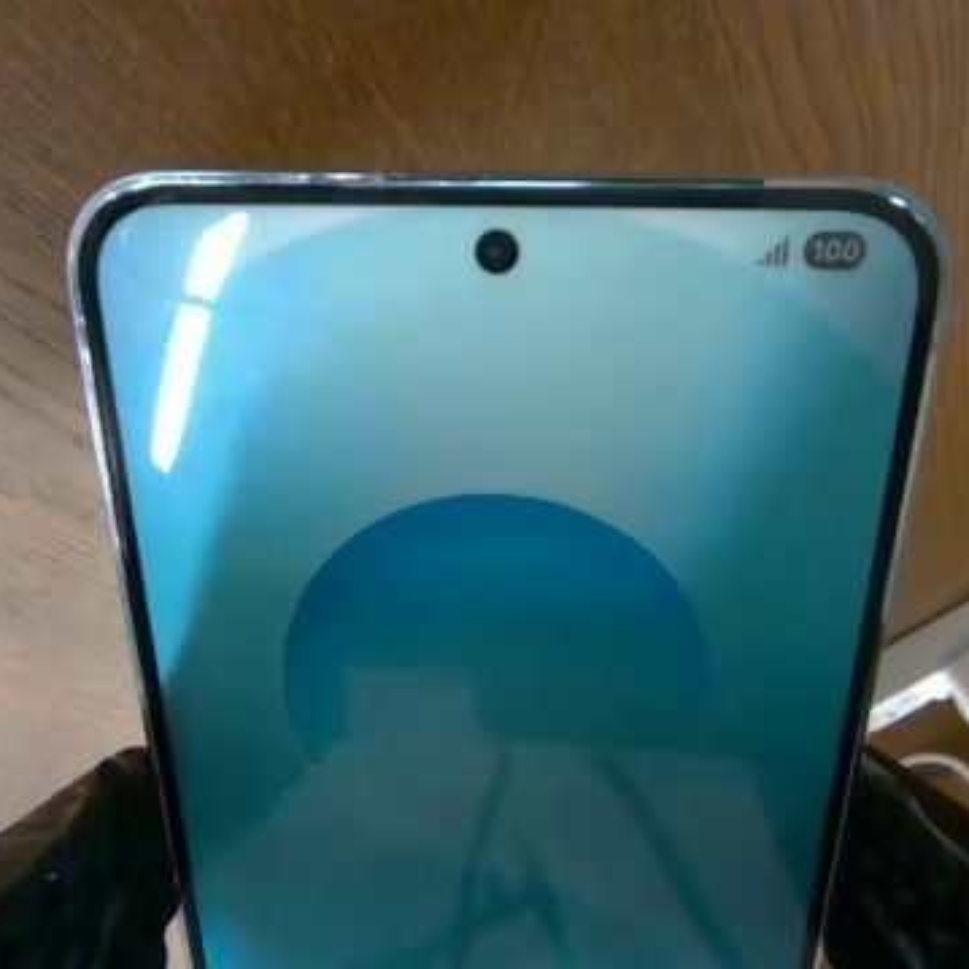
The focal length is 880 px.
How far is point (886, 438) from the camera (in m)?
0.073
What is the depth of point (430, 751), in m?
0.087
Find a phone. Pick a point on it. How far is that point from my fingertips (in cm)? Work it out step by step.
Where the fingertips would meet: pixel (498, 794), depth ≈ 9.5 cm
Phone: pixel (508, 411), depth ≈ 7.3 cm
Ahead = object depth − fingertip depth = 7.3 − 9.5 = -2.2 cm
Right of the fingertips ≈ 0.1 cm
Down from the fingertips ≈ -4.0 cm
Straight-line distance = √(ahead² + right² + down²) = √((-2.2)² + 0.1² + (-4.0)²) = 4.6 cm
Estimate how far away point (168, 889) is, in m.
0.094
